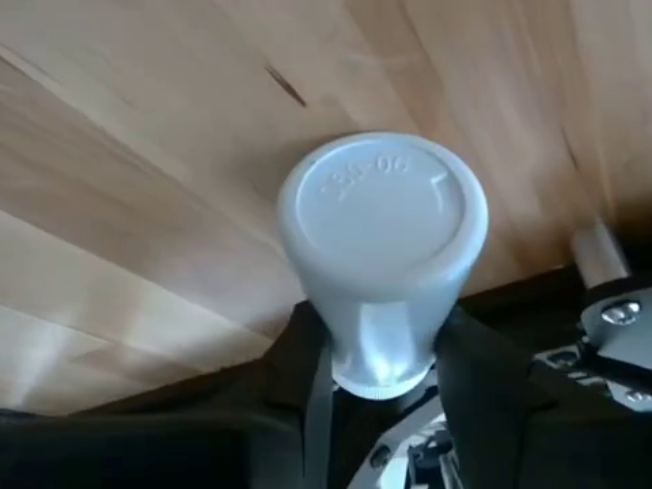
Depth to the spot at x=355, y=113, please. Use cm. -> 9.8 centimeters
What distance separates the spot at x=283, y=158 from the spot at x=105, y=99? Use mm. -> 39 millimeters
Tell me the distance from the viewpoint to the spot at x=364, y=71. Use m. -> 0.089 meters
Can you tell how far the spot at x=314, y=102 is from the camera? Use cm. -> 9.5 centimeters
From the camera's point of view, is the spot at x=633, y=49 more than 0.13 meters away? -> Nope
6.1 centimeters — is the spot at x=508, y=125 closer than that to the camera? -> Nope
